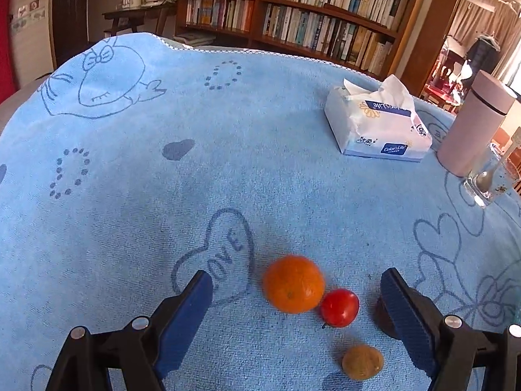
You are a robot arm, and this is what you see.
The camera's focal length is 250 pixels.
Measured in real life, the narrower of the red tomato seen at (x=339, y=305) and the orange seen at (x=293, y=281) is the red tomato.
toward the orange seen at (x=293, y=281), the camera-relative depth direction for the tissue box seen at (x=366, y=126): closer
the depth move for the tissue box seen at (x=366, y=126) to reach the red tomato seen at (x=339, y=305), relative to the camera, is closer
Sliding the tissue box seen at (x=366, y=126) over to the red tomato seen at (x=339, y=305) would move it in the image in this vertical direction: down.
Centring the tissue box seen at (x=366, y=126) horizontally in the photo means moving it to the left.
